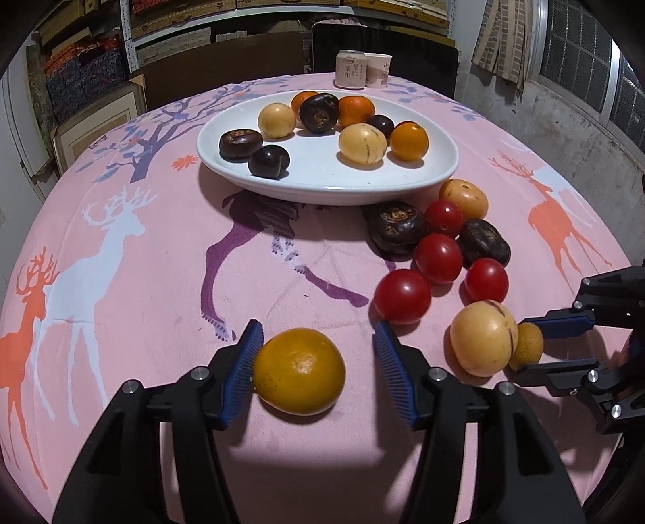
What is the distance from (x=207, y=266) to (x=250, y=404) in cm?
8.9

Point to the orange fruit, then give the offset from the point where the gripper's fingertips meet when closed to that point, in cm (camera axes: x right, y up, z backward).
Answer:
(299, 371), offset (-0.7, -0.4, 4.6)

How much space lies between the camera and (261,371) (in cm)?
8.9

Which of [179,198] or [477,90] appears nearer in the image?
[179,198]

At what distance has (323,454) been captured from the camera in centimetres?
8.7

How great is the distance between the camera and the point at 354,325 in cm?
12.7

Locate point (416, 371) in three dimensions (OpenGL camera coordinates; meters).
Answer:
(0.034, -0.037, -0.076)

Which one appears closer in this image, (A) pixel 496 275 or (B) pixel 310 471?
(B) pixel 310 471

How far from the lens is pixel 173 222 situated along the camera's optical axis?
171mm

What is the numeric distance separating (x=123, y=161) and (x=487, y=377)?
45.7cm

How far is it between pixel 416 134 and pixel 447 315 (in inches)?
6.31

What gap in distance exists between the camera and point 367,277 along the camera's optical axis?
146 mm

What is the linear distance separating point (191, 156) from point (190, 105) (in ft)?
0.955

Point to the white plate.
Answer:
(323, 186)

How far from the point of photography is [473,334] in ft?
0.313

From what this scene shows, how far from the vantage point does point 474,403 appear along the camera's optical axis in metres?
0.061

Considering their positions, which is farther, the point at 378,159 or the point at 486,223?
the point at 378,159

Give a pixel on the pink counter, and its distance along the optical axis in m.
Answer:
(161, 250), 0.154 m

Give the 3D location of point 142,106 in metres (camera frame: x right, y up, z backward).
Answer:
(-0.853, 0.771, -0.783)

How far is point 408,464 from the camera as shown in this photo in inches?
3.21
